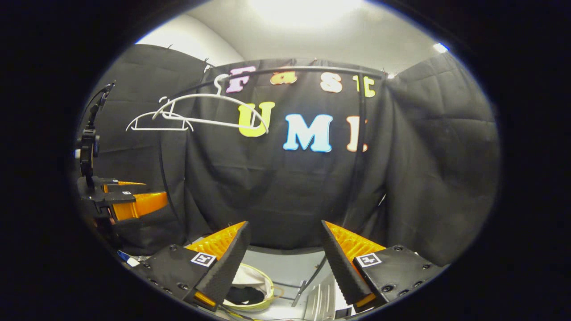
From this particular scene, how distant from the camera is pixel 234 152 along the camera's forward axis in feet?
3.477

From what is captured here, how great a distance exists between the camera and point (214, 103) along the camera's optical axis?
1.048m

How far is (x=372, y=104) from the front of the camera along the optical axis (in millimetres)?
886

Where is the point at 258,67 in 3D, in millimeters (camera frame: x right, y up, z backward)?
(-254, 994, -1004)

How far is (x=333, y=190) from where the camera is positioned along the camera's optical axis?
1012mm

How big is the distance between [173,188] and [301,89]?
1.422 m

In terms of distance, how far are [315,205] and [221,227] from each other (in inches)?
34.82

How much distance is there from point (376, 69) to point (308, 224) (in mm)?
1666

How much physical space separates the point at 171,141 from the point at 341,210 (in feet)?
5.118

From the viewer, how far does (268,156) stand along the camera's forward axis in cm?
105.0

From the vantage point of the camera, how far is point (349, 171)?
97.9cm

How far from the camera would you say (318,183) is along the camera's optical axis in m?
1.022

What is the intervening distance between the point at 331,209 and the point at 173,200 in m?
1.349

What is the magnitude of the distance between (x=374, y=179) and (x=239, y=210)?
1.110m

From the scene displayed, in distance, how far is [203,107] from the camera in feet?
3.399

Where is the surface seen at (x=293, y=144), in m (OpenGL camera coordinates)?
(0.049, 0.157, -1.021)

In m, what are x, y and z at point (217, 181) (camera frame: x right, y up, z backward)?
(-0.565, -0.166, -1.080)

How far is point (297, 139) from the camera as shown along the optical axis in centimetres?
101.4
